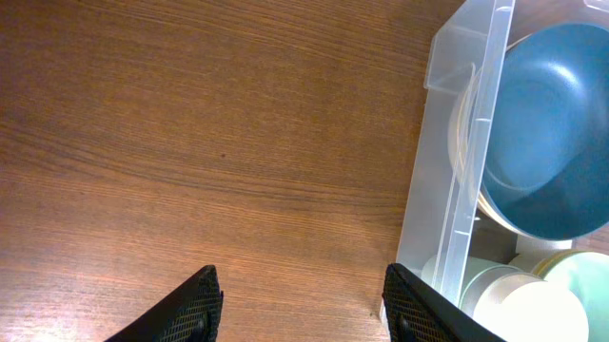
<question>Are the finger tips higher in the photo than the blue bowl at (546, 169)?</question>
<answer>no</answer>
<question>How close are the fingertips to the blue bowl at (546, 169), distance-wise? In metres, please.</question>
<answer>0.374 metres</answer>
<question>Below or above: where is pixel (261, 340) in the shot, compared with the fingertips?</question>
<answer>below</answer>
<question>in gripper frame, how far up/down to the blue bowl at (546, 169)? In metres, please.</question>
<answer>0.078 metres down</answer>
